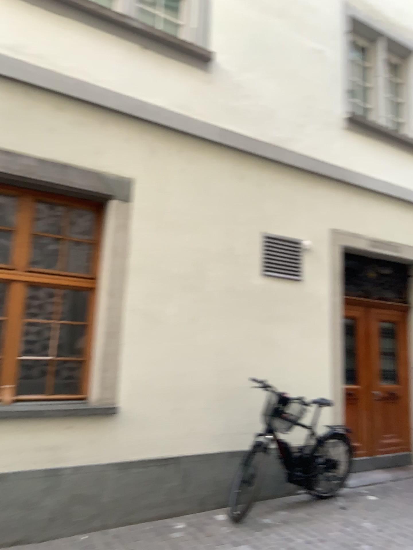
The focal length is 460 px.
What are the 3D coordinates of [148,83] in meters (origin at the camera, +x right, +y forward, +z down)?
(-0.59, 4.64, -1.90)

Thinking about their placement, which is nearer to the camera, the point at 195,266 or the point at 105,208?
the point at 105,208

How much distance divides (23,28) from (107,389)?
10.5 ft

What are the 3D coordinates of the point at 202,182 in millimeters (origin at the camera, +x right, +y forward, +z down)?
(-54, 4855, -950)

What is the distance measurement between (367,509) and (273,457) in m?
1.02

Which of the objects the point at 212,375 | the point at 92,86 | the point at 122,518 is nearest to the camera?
the point at 122,518

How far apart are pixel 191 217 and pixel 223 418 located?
6.76 ft

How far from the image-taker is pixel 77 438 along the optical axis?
3861 mm

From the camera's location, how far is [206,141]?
4.93 meters

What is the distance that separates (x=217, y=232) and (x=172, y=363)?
1.43 metres

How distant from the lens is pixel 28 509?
3.58 meters

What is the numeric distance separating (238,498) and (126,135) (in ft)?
12.1

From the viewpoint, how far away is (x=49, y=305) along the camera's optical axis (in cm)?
412

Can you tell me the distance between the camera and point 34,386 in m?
3.98

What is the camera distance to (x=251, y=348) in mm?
4918

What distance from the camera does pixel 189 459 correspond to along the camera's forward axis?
4.38 m

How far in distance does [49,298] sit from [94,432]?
1.22 meters

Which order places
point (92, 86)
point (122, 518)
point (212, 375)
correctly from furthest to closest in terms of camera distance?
1. point (212, 375)
2. point (92, 86)
3. point (122, 518)

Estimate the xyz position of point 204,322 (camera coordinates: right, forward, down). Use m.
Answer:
(-0.03, 4.66, 0.49)

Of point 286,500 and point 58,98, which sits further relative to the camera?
point 286,500

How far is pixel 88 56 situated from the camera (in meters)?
4.31

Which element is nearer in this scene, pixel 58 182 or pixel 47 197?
pixel 58 182

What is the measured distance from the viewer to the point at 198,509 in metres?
4.32
